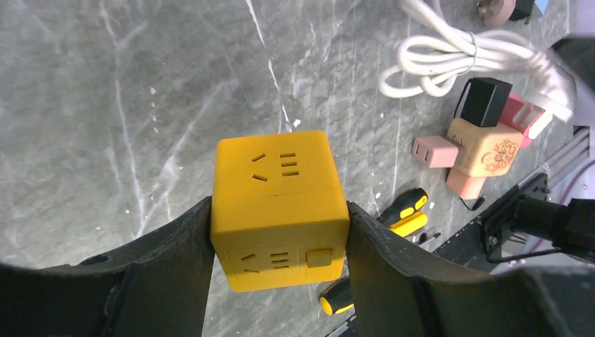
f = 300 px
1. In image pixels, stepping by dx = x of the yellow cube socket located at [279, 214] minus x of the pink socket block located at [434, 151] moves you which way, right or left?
left
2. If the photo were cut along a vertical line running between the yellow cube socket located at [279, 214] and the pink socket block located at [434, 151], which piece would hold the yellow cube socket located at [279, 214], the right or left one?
left
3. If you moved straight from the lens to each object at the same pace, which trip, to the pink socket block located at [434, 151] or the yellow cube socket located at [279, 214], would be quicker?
the yellow cube socket
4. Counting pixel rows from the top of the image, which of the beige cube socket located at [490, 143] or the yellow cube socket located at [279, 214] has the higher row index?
the yellow cube socket
